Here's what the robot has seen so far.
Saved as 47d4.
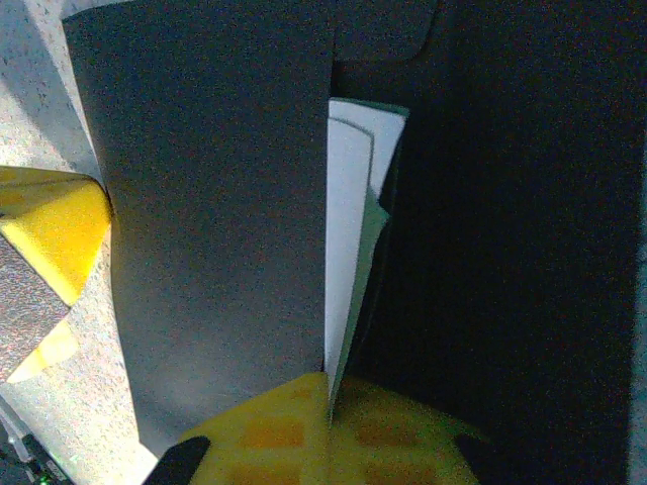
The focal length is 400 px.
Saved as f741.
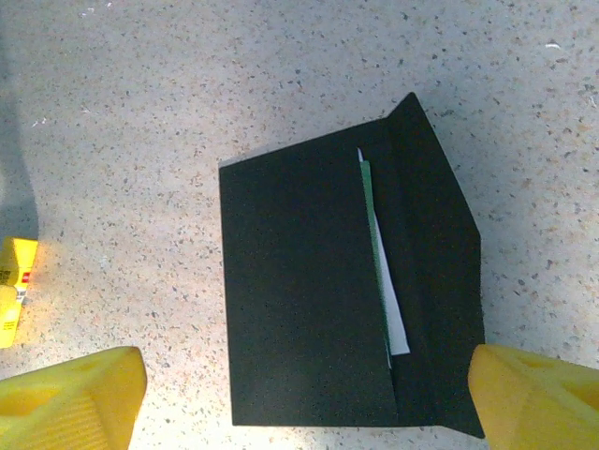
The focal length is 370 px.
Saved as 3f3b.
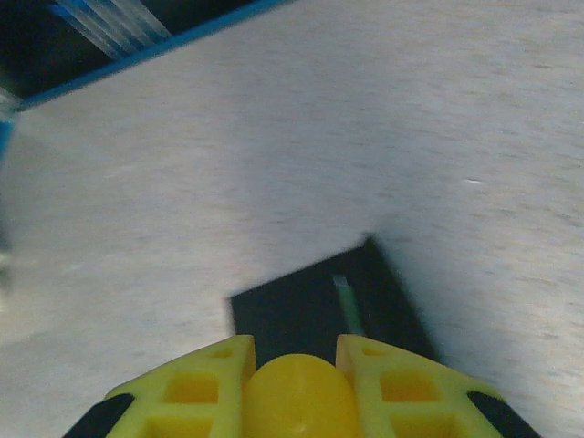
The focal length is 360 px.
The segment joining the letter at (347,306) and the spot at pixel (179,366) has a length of 20.2cm.
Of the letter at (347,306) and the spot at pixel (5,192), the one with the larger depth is the spot at pixel (5,192).
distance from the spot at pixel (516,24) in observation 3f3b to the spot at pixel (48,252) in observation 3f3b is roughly 57.2cm
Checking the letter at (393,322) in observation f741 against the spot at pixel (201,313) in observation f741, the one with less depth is the letter at (393,322) in observation f741.
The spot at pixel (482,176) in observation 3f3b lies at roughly 24.9cm from the camera.
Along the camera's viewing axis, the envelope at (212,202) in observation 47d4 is 10.2cm out.
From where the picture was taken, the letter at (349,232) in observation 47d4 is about 7.0cm away.
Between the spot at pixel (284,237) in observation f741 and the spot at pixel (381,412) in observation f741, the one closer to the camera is the spot at pixel (381,412) in observation f741.
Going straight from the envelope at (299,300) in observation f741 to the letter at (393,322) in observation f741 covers 5.8cm.
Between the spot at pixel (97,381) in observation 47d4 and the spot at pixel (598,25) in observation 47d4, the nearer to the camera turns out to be the spot at pixel (598,25) in observation 47d4.
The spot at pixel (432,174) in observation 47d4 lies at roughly 6.3cm from the camera.
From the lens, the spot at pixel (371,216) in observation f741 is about 21.6cm away.
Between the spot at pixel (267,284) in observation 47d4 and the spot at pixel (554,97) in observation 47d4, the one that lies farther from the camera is the spot at pixel (267,284) in observation 47d4.
